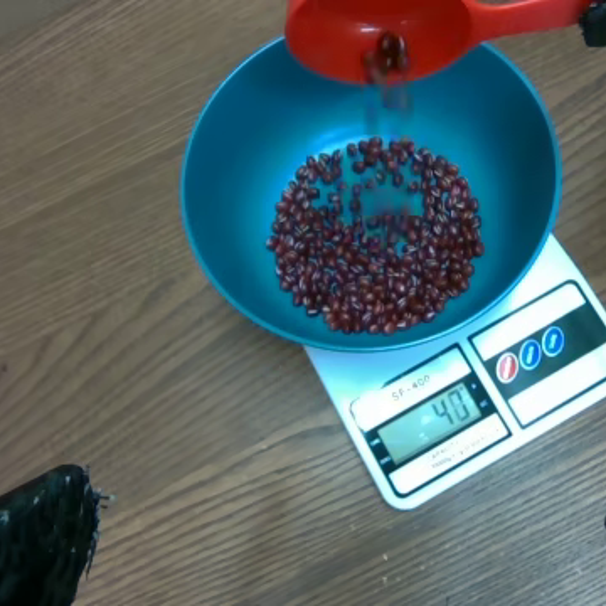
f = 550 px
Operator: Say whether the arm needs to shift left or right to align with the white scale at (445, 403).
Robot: right
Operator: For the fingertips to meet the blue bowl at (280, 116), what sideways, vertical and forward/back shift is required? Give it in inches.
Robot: left 1.7, up 1.3, forward 9.2
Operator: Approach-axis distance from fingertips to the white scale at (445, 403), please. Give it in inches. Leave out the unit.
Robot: 6.5
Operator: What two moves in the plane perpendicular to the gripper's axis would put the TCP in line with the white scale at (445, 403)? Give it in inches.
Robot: right 1.7, down 4.0
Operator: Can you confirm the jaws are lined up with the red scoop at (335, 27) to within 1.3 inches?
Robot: nope
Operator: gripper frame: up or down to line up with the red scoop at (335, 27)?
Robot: up
